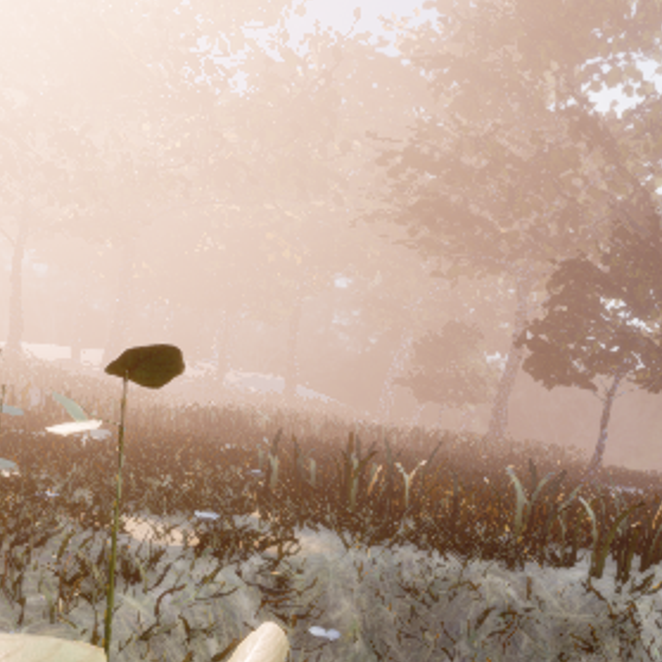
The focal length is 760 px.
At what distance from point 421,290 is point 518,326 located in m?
21.8

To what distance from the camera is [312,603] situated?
7.11 meters

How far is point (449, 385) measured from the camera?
164 ft

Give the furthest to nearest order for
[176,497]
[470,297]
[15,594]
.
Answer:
[470,297], [176,497], [15,594]

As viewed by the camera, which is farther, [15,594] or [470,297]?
[470,297]

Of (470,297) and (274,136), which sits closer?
(274,136)

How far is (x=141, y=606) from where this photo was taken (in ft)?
15.6

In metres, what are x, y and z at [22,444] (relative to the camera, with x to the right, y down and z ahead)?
(-4.71, 1.74, 11.00)

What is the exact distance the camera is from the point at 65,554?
586cm

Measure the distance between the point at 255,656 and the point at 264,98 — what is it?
54.6 metres

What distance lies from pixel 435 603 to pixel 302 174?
45806 millimetres

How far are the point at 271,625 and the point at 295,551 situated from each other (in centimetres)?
545

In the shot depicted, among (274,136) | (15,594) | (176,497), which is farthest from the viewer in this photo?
(274,136)

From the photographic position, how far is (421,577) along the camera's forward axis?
786cm

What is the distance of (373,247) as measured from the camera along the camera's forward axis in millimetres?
62277

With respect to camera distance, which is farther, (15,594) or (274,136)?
(274,136)

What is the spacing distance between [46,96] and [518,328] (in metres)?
28.9

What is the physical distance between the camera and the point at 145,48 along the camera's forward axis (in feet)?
168

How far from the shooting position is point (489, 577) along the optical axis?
752 centimetres

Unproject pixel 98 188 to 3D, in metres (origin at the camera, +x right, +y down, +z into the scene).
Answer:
(-13.90, -8.02, 46.06)

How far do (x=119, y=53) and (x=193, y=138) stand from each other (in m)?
10.7

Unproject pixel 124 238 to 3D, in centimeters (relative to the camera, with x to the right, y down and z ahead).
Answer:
(-1393, -578, 5150)

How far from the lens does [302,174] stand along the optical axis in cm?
5162
